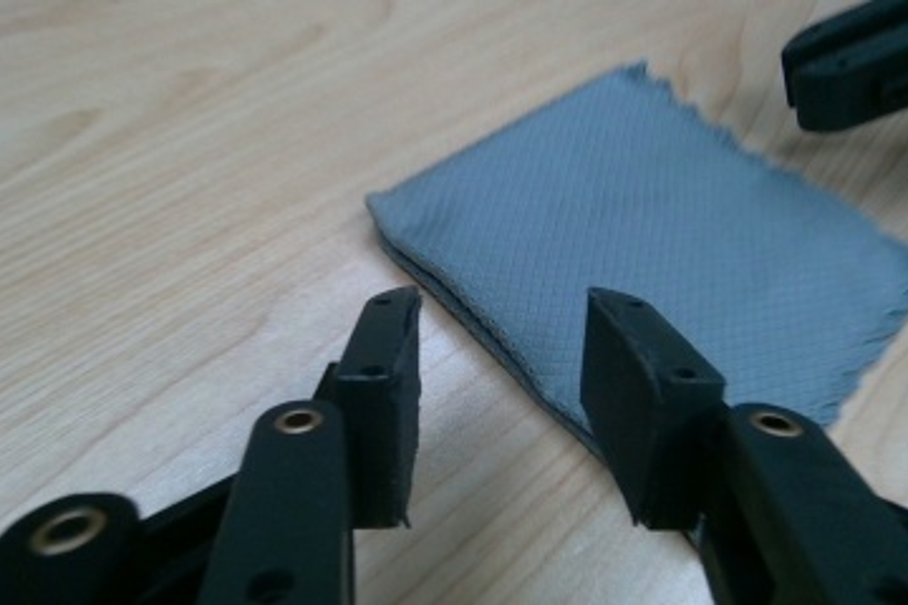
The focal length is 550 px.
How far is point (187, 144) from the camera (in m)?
0.163
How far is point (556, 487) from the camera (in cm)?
11.8
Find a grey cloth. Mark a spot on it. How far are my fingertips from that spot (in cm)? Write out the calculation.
Where the fingertips would meet: at (495, 339), depth ≈ 11.4 cm
Grey cloth: at (611, 195), depth ≈ 16.8 cm
Forward = object depth - fingertip depth = 16.8 - 11.4 = 5.4 cm
Right of the fingertips ≈ 4.0 cm
Down from the fingertips ≈ -4.1 cm
Straight-line distance = sqrt(forward^2 + right^2 + down^2) = sqrt(5.4^2 + 4.0^2 + (-4.1)^2) = 7.9 cm
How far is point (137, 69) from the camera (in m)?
0.179
